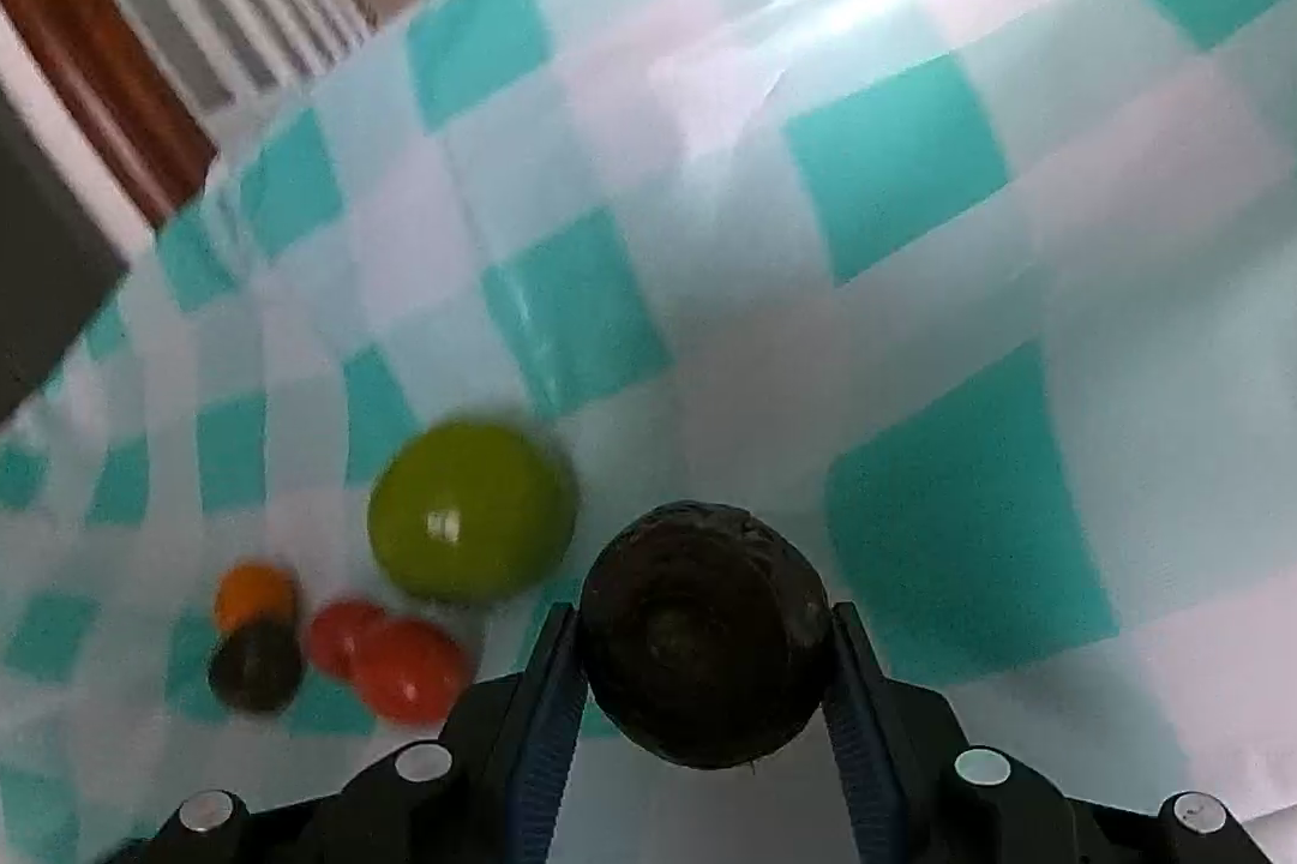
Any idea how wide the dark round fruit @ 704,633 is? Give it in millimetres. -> Around 38 mm, I'd say.
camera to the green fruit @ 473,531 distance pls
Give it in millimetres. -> The green fruit @ 473,531 sits about 199 mm away.
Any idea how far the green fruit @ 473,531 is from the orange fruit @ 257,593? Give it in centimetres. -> Looks like 14 cm.
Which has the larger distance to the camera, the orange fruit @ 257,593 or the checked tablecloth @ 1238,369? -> It would be the orange fruit.
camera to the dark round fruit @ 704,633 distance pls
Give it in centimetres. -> 10 cm, roughly.
